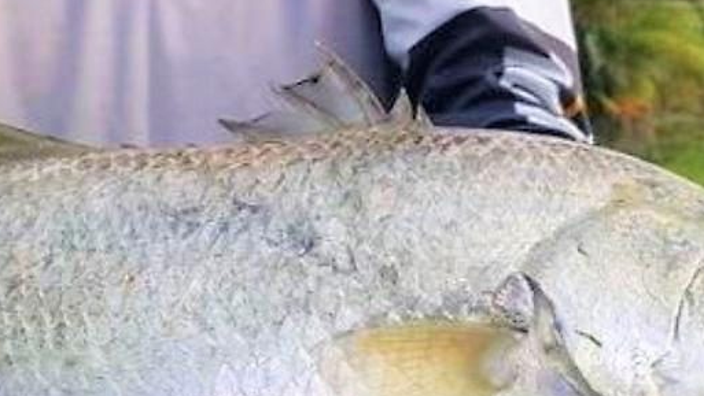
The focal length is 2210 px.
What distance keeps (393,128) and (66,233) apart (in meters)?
0.30

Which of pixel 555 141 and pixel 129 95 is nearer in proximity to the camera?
pixel 555 141

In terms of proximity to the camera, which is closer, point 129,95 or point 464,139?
point 464,139

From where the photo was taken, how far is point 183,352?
184 cm

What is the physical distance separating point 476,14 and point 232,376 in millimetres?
502

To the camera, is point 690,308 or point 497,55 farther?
point 497,55

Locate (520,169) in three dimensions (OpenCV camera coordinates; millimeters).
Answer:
(139, -24, 1824)

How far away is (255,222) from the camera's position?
73.6 inches

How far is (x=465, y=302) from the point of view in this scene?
1.77 meters

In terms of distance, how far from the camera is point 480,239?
5.88ft

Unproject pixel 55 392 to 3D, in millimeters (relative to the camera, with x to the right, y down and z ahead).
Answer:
(-251, 165, 1872)

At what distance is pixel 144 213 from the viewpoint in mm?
1903

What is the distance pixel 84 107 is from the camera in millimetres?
2220

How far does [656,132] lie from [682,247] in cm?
1131

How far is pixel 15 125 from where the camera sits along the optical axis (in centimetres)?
223

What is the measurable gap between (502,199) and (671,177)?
0.15 m

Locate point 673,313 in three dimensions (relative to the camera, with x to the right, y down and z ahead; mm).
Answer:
(255, 92, 1763)

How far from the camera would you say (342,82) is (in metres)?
1.91

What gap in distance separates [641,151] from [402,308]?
1083 centimetres

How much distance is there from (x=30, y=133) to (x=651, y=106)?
11.1m

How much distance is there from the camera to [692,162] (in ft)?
40.8
